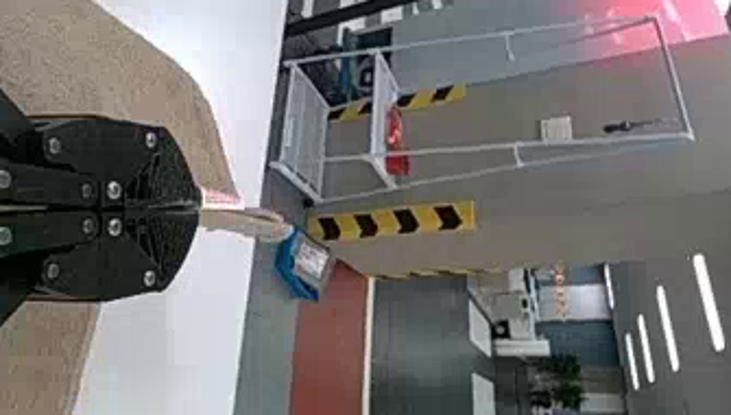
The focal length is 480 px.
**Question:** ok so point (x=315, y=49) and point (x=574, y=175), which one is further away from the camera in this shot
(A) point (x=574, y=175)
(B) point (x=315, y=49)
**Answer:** (B)

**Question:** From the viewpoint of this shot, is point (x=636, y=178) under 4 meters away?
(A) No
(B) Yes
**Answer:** (B)

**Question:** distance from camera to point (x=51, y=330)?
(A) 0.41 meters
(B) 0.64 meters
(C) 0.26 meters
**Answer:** (C)

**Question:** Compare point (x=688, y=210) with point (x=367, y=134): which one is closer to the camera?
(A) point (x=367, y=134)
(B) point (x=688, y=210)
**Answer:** (B)

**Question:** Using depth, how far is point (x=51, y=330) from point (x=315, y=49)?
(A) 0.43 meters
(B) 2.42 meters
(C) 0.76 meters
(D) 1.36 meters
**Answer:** (B)

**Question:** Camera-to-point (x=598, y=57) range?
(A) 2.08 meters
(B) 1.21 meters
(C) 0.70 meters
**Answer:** (A)

